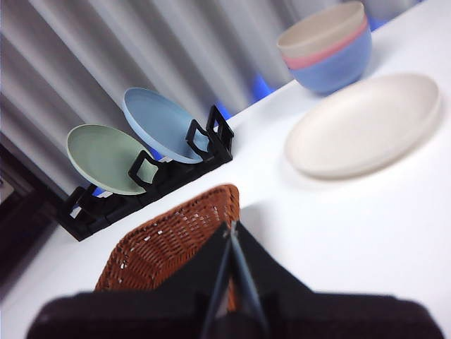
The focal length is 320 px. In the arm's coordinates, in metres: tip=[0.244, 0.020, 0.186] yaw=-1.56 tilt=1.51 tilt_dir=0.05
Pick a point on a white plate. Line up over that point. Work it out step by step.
White plate: pixel (363, 123)
Spot straight below the gripper: below the picture
Offset right in the picture ≈ 0.131 m
Offset up in the picture ≈ 0.324 m
Picture right, in the arm's axes = (cos(yaw), sin(yaw)) = (cos(-1.56), sin(-1.56)) = (0.011, -1.000)
Picture up, in the arm's axes = (-sin(yaw), cos(yaw)) = (1.000, 0.011)
Move = offset right × picture right + offset up × picture up = 0.131 × (0.011, -1.000) + 0.324 × (1.000, 0.011) = (0.325, -0.127) m
Target = tip + move = (0.244, 0.020) + (0.325, -0.127) = (0.569, -0.107) m
Length of the move = √(0.325² + (-0.127)²) = 0.349 m
Lined up before moving (within 0.02 m)? 0.349 ≥ 0.02, so no
